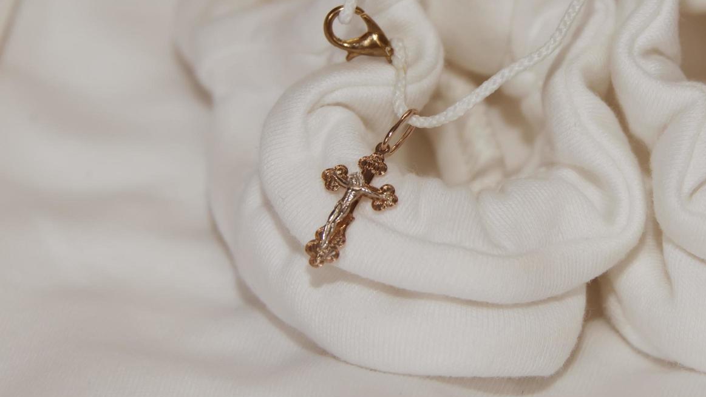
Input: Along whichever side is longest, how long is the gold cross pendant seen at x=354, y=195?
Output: Approx. 2.3cm
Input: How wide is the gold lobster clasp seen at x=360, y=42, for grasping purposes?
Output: Approx. 0.7cm
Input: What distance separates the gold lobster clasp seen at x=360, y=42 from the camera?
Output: Approx. 18.5cm
